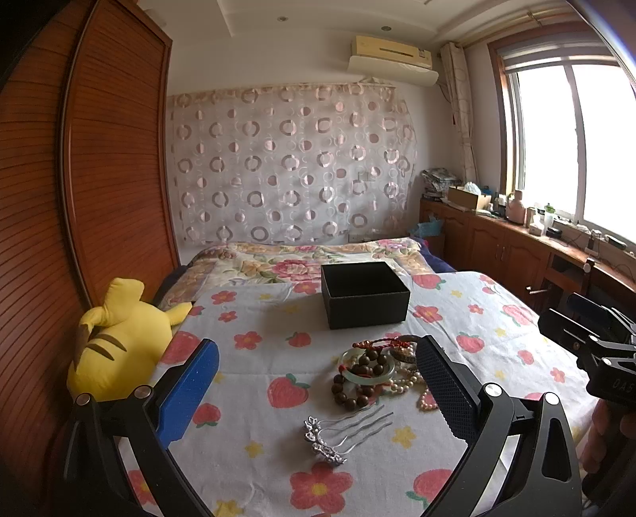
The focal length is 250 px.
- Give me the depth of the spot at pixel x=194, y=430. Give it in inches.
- About 7.8 in
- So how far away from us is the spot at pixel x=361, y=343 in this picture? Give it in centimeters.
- About 30.4 cm
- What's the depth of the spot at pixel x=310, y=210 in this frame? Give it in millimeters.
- About 2179 mm
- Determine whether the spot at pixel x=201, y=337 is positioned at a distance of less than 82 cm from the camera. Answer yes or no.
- Yes
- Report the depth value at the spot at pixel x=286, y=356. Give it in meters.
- About 0.319 m
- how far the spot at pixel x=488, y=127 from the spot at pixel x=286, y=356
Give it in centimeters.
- About 241.5 cm
